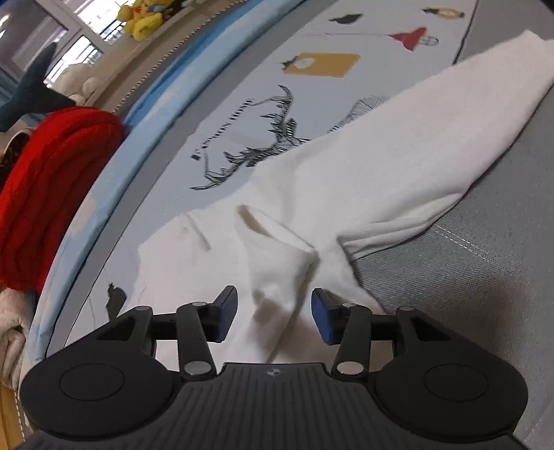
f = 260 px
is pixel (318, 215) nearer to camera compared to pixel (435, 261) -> no
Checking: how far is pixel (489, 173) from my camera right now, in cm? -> 14.6
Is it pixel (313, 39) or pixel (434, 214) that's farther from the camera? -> pixel (313, 39)
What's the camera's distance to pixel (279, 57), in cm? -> 36.8
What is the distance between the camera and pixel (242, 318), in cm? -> 17.0
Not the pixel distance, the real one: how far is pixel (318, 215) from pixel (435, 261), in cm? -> 9.9
